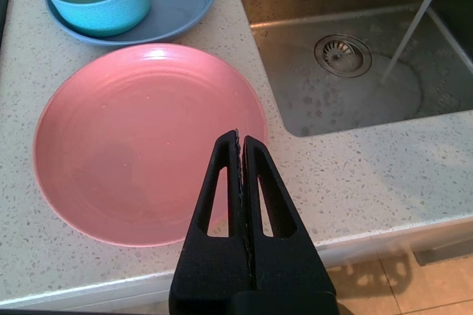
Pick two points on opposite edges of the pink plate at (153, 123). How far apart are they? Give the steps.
True size: about 20.4 cm
Endpoints: (69, 224), (211, 55)
Apparent size = sqrt((211 - 69)^2 + (224 - 55)^2) = 221 px
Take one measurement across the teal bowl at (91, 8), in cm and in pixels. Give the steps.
True size: about 9.8 cm
Endpoints: (56, 8), (150, 8)
Apparent size = 150 - 56 = 94 px
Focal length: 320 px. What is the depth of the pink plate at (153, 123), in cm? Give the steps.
Distance = focal length * true size / apparent size = 320 * 20.4 / 221 = 29.5 cm
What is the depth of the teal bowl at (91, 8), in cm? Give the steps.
Distance = focal length * true size / apparent size = 320 * 9.8 / 94 = 33.4 cm
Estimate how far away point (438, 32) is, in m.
0.680
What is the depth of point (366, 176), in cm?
29.1
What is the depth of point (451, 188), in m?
0.284
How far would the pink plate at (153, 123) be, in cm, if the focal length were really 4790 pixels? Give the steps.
Distance = focal length * true size / apparent size = 4790 * 20.4 / 221 = 442.2 cm
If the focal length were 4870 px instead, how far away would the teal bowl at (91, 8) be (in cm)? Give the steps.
Distance = focal length * true size / apparent size = 4870 * 9.8 / 94 = 507.7 cm
